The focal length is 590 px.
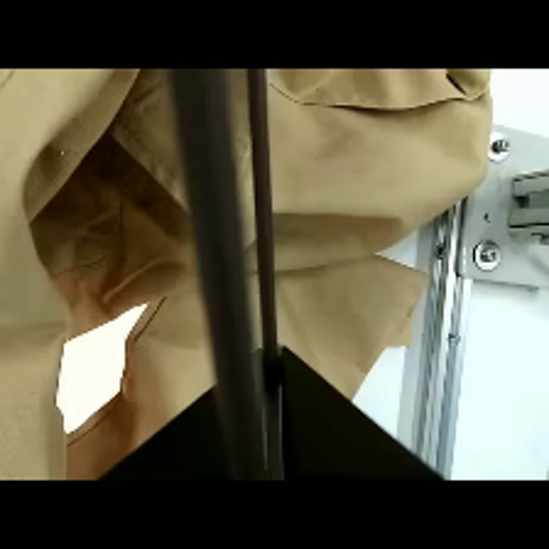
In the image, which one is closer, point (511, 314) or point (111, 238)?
point (111, 238)

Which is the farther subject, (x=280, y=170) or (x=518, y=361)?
(x=518, y=361)

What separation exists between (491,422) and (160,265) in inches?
9.58

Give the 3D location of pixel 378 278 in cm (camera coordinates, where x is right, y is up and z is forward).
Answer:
(7.2, 0.3, 34.4)

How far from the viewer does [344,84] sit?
301 mm

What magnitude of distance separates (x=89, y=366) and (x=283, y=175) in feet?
0.444

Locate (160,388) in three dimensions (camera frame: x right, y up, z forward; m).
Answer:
(-0.048, -0.052, 0.294)

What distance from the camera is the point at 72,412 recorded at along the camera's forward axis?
0.966 feet

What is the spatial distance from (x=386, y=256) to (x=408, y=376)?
75 mm

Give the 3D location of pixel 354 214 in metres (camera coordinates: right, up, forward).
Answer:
(0.048, 0.034, 0.287)

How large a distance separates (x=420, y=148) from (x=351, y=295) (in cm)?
9.3

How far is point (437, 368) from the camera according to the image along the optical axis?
36.0cm

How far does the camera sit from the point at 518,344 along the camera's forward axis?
0.385 meters

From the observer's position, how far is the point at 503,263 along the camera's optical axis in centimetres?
35.7

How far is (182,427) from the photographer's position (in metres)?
0.074

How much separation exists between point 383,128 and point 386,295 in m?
0.099

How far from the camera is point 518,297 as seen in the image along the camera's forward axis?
0.383 metres

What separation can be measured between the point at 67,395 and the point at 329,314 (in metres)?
0.148

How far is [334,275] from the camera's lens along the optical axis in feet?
1.105

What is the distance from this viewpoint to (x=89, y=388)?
0.973 feet
